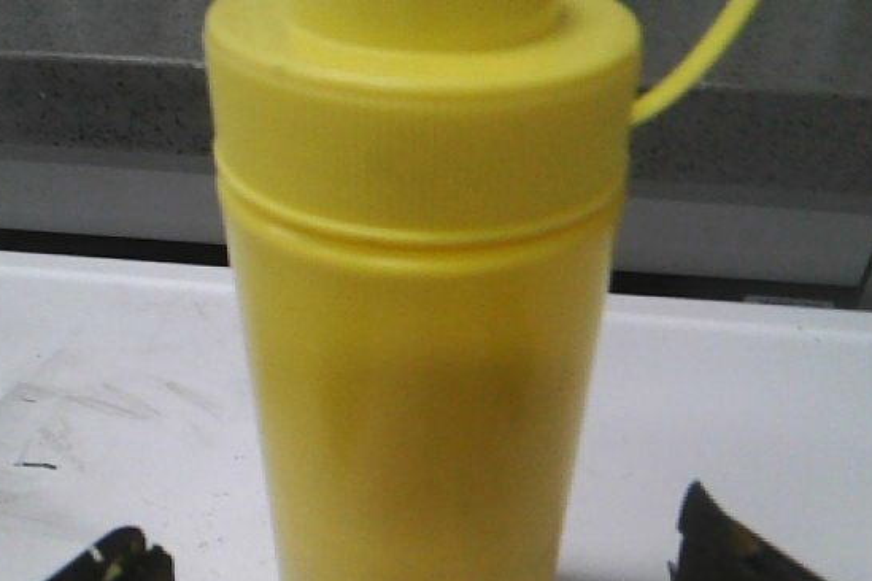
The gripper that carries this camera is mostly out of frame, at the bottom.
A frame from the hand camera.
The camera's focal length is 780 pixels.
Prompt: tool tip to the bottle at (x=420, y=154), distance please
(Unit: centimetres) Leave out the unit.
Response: 6.1

